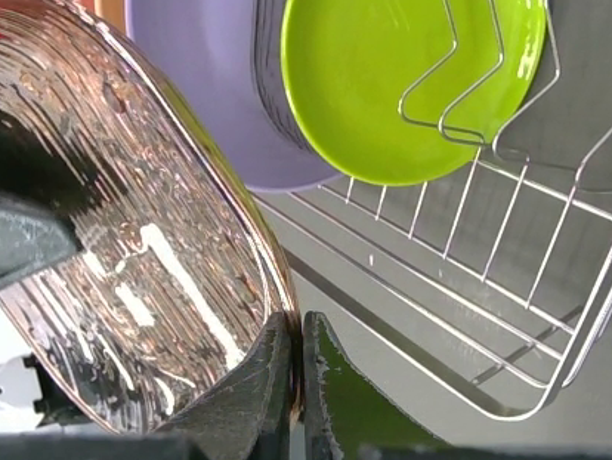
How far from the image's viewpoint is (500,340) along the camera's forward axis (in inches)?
14.17

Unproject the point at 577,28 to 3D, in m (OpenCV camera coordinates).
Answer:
(0.147, -0.109, 0.312)

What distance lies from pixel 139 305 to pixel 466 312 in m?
0.250

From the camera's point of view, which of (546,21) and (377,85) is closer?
(377,85)

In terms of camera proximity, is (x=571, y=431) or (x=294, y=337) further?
(x=571, y=431)

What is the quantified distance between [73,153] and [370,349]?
31.6 centimetres

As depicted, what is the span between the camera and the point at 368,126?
30.3 centimetres

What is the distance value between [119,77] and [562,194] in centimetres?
25.8

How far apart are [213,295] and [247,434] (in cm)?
9.5

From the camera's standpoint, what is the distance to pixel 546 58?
32.6 cm

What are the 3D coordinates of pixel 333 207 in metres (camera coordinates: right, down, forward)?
(0.022, -0.017, 0.463)

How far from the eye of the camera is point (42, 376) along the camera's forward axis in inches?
22.87

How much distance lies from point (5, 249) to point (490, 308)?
0.280 metres

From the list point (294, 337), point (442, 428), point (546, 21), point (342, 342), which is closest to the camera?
point (294, 337)

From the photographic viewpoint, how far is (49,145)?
0.577 feet

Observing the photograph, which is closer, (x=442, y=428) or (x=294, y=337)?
(x=294, y=337)

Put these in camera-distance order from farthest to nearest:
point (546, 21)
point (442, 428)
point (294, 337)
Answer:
point (442, 428), point (546, 21), point (294, 337)

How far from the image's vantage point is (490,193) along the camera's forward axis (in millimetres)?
357

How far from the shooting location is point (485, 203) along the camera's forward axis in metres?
0.359

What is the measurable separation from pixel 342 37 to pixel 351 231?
0.191 metres

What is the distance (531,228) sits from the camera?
1.108 feet

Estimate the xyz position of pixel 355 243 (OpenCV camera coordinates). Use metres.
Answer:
(0.038, 0.010, 0.448)

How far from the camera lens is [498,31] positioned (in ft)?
0.993
